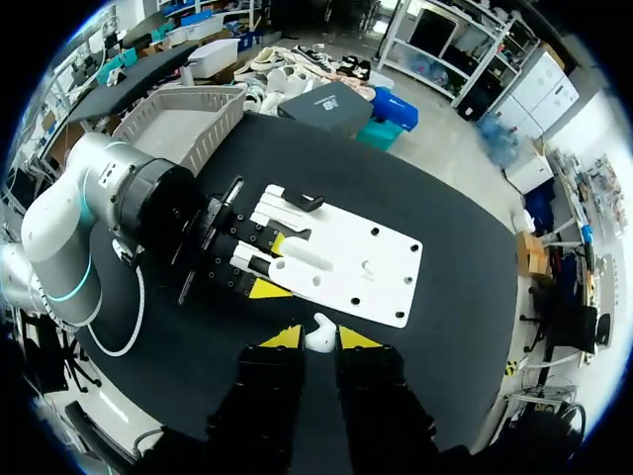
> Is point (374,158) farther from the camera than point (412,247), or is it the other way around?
point (374,158)
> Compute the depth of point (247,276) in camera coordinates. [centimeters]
17.0
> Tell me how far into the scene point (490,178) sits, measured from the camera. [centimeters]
160.4
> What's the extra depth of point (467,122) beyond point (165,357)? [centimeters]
167.3
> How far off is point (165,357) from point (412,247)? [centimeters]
47.5
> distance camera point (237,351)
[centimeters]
27.2
